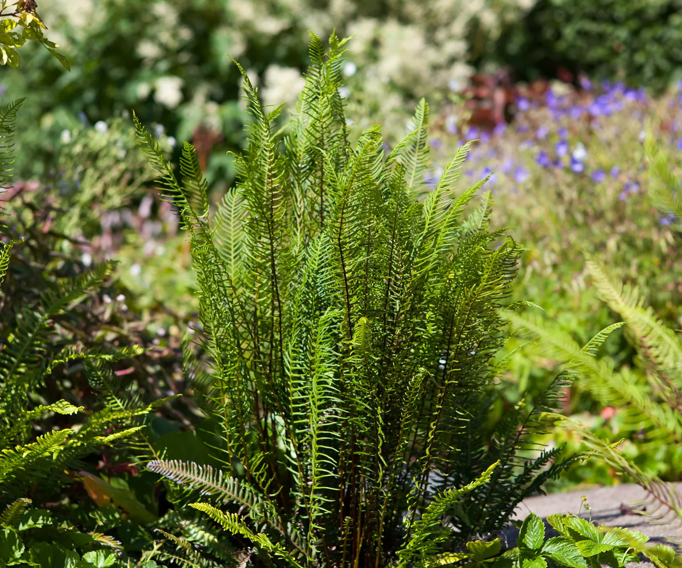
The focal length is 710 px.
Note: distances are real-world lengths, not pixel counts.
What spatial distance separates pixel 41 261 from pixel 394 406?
4.44ft

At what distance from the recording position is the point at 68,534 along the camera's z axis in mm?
1419

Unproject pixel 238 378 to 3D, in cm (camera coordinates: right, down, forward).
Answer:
(-19, 18, 134)

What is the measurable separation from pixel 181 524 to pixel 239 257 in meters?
0.56

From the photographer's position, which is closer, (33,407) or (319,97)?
(319,97)

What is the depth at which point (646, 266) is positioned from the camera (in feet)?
10.3

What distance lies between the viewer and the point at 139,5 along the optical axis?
6.29 meters

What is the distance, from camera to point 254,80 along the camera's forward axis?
5912 mm

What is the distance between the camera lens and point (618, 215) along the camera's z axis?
3597mm

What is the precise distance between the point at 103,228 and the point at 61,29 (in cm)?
274

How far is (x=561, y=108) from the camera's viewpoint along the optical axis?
5.65m

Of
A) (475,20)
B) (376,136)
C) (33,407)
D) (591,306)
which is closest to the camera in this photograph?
(376,136)

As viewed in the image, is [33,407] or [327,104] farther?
[33,407]

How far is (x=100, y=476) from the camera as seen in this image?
5.85ft

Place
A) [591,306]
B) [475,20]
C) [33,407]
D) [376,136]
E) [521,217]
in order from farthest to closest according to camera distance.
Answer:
[475,20], [521,217], [591,306], [33,407], [376,136]

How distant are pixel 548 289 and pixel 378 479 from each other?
83.3 inches

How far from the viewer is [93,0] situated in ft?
20.7

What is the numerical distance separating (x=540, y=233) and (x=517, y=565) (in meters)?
2.64

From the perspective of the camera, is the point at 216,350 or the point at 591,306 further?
the point at 591,306

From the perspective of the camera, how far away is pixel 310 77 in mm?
1335

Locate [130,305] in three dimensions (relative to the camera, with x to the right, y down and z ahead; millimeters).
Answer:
(-768, 78, 2589)

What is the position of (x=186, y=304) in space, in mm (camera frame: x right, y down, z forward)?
(-803, 106, 3693)

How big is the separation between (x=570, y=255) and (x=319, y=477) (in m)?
2.54
